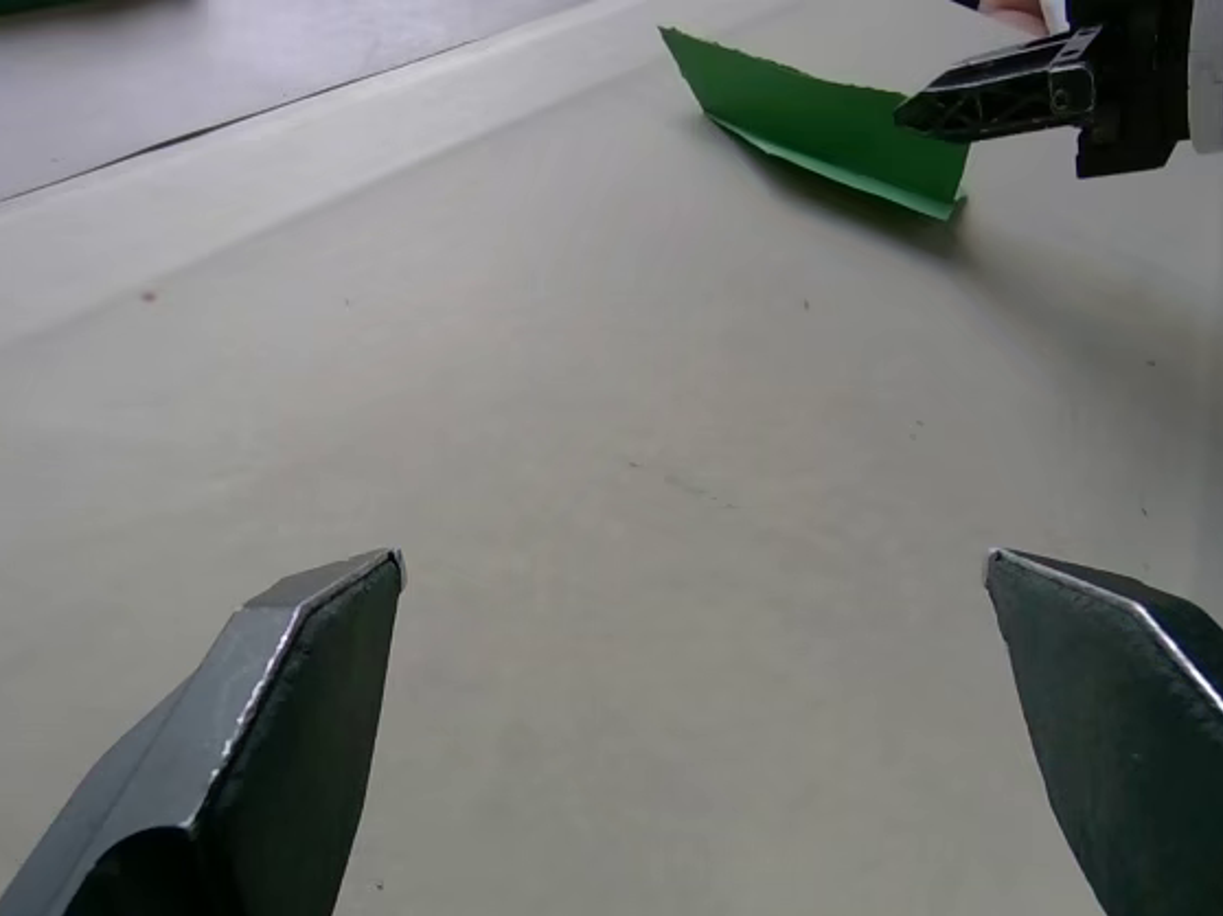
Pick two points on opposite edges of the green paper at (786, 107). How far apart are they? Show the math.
True size ≈ 12.7 cm
Endpoints: (677, 67), (960, 172)
Size in the image = √((960 - 677)² + (172 - 67)²) = 302 px
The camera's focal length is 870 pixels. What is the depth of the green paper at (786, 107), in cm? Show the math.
Depth = focal length · true size / size in the image = 870 · 12.7 / 302 = 36.6 cm
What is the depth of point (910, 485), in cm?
25.0
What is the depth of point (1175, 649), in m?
0.07
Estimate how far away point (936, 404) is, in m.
0.28
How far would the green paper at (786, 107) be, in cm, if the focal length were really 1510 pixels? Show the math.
Depth = focal length · true size / size in the image = 1510 · 12.7 / 302 = 63.5 cm
